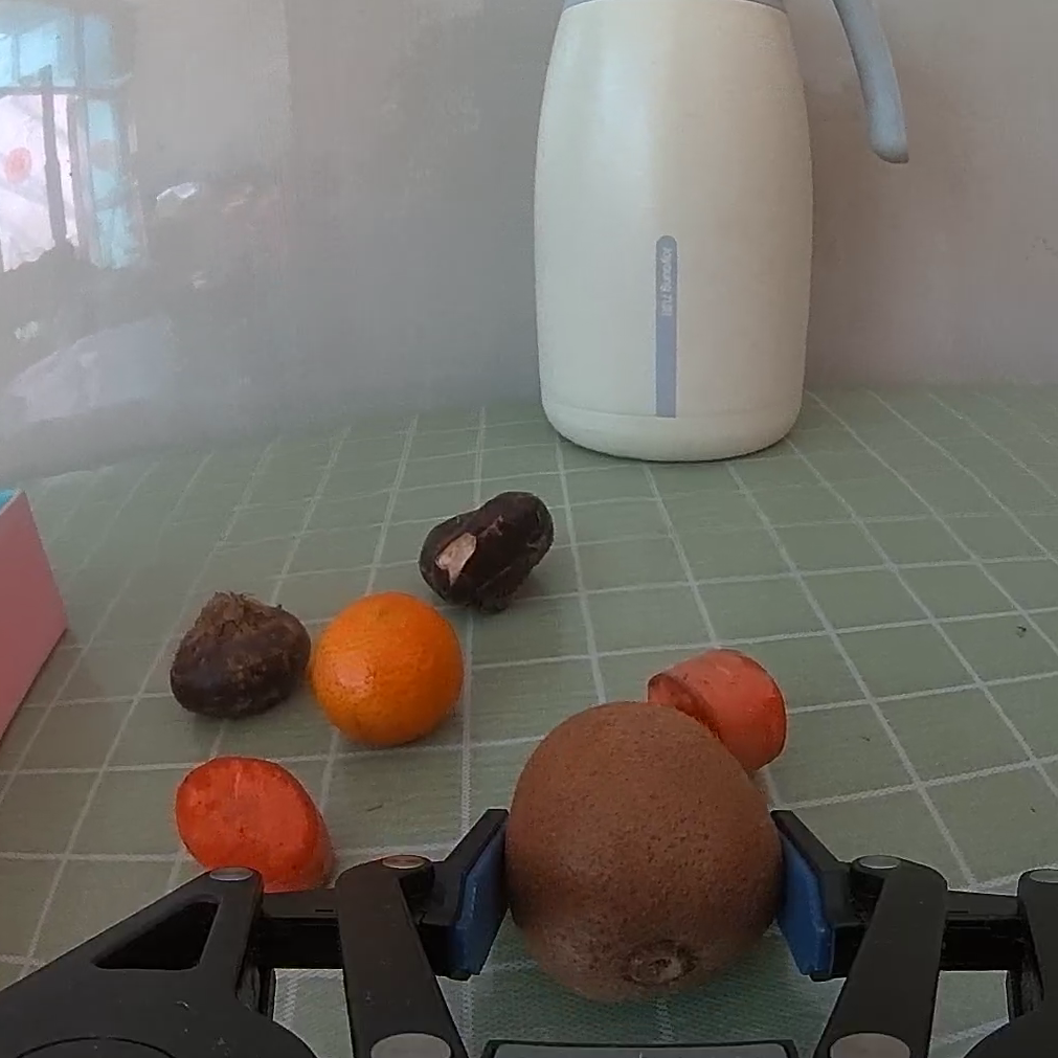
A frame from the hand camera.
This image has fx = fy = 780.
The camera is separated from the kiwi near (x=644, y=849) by 10.8 cm.
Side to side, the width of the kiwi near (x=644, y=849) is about 4.2 cm.
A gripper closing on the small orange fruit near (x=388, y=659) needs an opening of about 3.7 cm.
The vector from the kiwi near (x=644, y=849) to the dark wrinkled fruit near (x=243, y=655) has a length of 13.3 cm.
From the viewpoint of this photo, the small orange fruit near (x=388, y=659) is 17.4 cm away.
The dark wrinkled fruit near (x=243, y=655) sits 18.7 cm from the camera.
